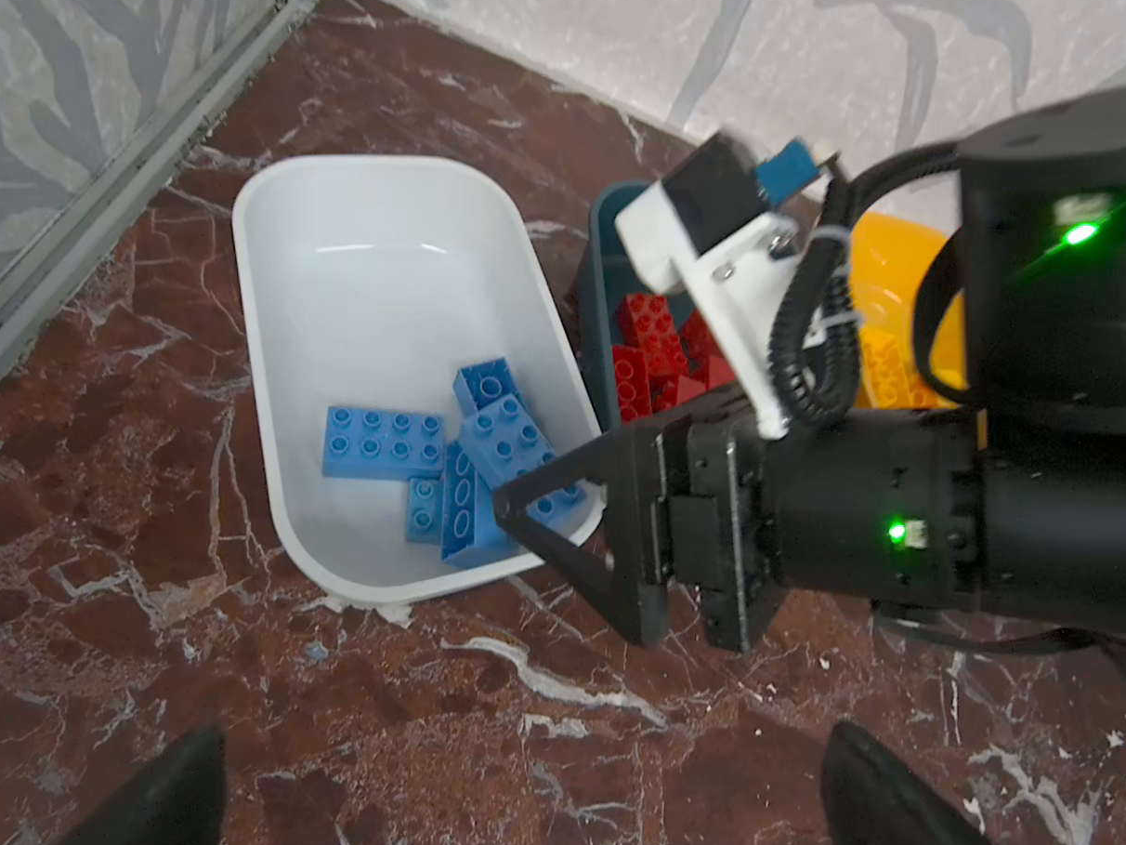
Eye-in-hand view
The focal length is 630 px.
how far apart the white tub at x=392, y=280 and the blue brick at x=380, y=442

125 mm

From this vantage point, how far off is the blue brick at x=380, y=442?

334 mm

How long is the blue brick at x=380, y=442, as best you can tell?

63 mm

